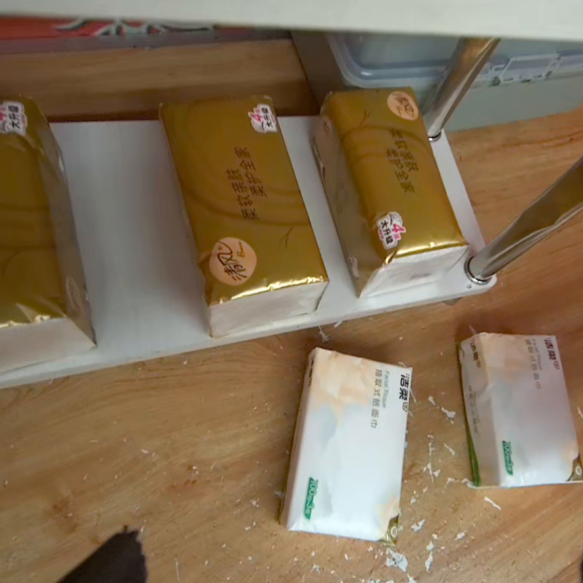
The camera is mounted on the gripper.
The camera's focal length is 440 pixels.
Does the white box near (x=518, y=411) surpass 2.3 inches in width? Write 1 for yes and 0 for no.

1

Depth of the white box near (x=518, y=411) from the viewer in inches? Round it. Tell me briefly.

The estimated depth of the white box near (x=518, y=411) from the camera is 16 inches.

